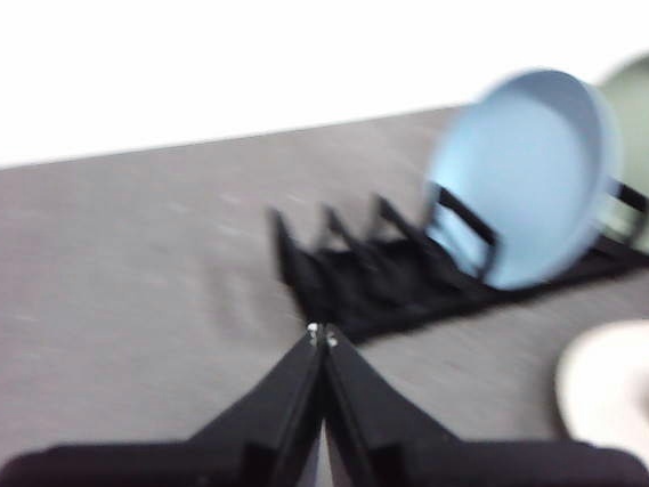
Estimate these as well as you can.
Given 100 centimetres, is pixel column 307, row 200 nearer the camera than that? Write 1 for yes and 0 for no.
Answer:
1
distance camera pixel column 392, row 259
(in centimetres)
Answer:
Around 51.7 centimetres
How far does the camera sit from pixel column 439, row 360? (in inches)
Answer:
Around 16.9 inches
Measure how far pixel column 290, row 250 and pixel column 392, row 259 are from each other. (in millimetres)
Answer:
Around 131 millimetres
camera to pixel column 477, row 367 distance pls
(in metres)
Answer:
Around 0.423 metres
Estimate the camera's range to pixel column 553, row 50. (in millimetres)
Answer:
Around 949 millimetres
